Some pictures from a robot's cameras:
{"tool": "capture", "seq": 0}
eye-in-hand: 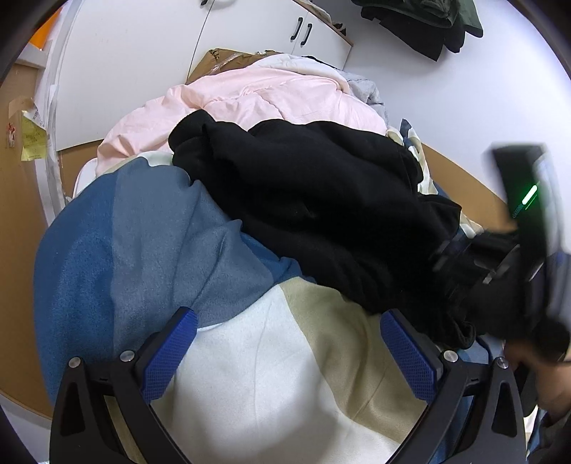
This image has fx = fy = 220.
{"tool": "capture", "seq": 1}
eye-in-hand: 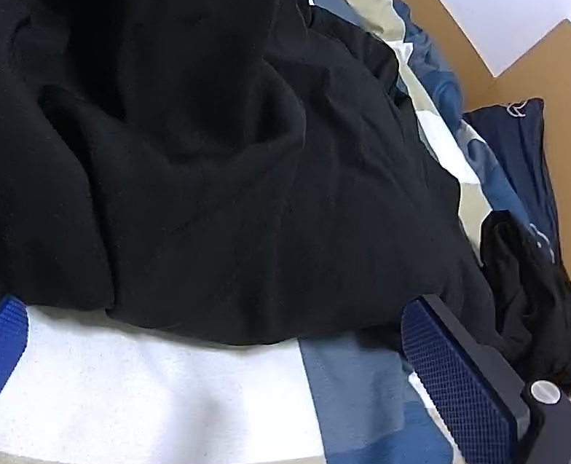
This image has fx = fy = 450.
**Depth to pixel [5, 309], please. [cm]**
9.6 cm

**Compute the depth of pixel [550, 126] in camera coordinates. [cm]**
111.2 cm

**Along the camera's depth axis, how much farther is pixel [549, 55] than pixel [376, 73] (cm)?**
68.5 cm

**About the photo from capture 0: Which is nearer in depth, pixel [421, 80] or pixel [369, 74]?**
Pixel [421, 80]

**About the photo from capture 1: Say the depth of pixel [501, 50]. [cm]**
121.1 cm

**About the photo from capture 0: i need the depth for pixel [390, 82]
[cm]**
78.0 cm

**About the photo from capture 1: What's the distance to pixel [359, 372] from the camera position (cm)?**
24.2 cm

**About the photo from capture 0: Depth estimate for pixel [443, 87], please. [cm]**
61.9 cm

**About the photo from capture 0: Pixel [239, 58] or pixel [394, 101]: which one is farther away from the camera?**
Pixel [394, 101]

